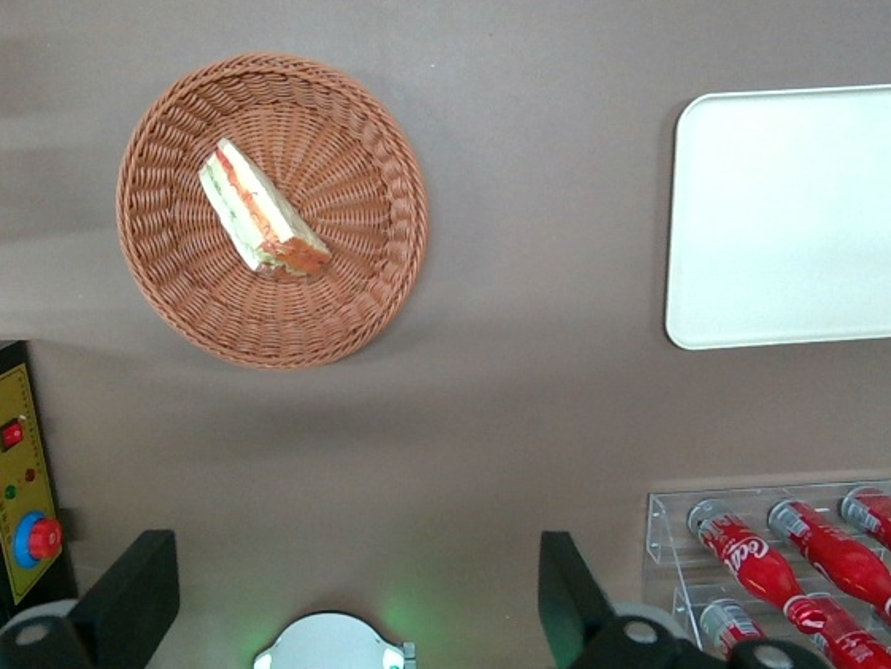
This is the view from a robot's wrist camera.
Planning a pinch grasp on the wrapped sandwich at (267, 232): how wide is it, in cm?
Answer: About 5.6 cm
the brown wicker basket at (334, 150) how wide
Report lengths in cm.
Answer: About 28.7 cm
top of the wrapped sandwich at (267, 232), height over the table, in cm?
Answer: About 13.1 cm
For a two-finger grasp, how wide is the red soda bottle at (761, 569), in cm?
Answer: About 4.8 cm
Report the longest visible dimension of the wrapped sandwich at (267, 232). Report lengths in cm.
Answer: About 14.4 cm
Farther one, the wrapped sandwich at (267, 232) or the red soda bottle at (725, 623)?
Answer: The red soda bottle
